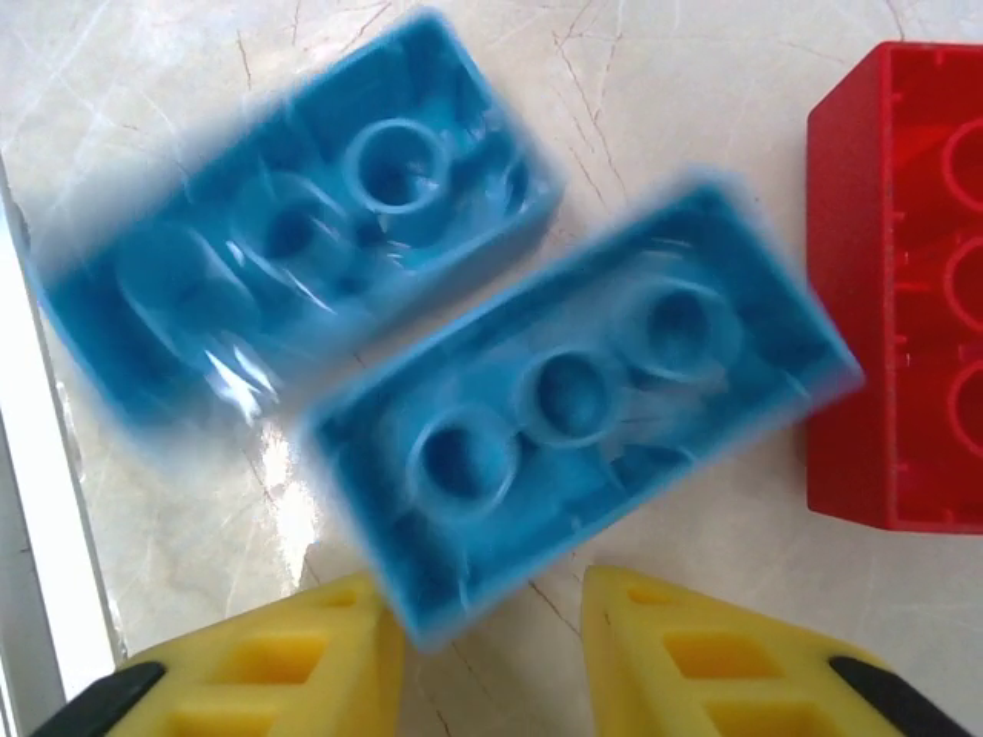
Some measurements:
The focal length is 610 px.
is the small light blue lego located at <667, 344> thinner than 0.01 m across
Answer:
No
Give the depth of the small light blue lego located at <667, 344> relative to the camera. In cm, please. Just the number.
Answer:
7.8
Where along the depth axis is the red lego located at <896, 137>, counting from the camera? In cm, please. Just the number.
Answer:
8.0
